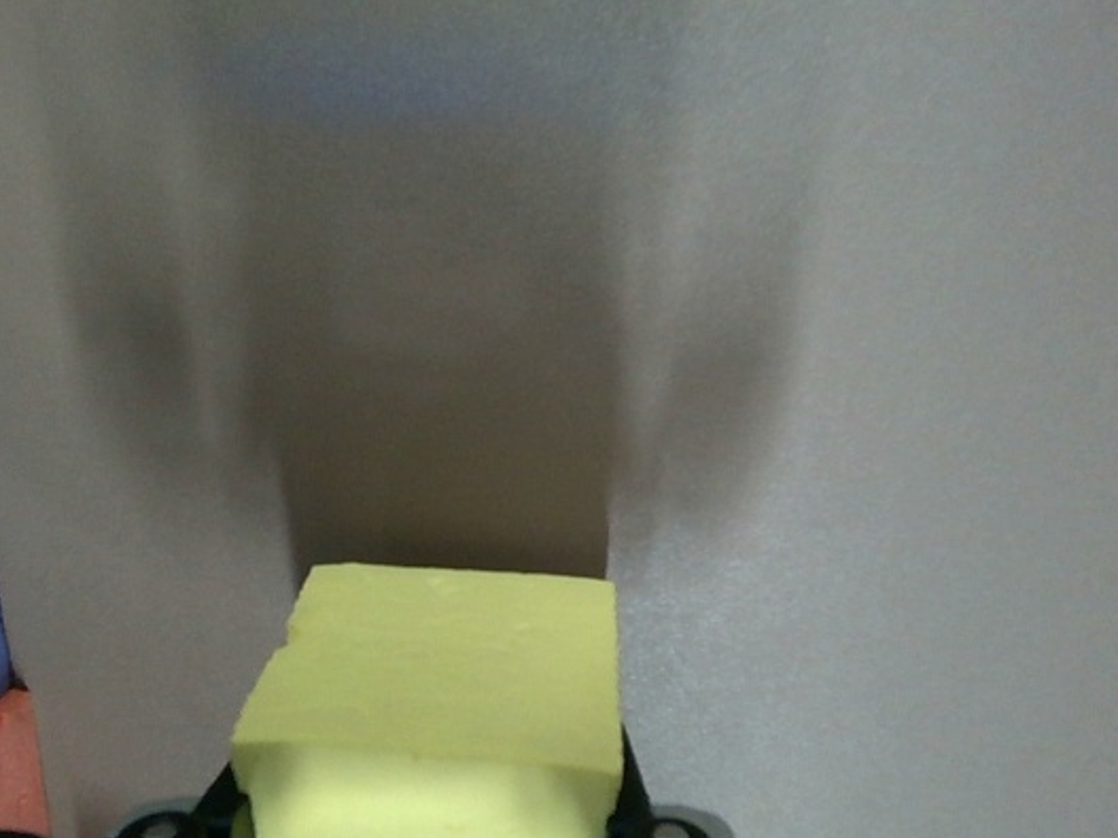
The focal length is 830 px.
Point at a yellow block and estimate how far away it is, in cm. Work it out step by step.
Location: (427, 747)
Edges: (236, 770), (620, 770)
Size in pixels = 620 - 236 = 384 px
True size: about 5.8 cm
Depth = focal length * true size / size in pixels = 830 * 5.8 / 384 = 12.5 cm
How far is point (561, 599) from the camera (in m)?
0.164
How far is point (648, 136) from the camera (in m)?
0.149
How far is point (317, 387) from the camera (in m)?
0.172
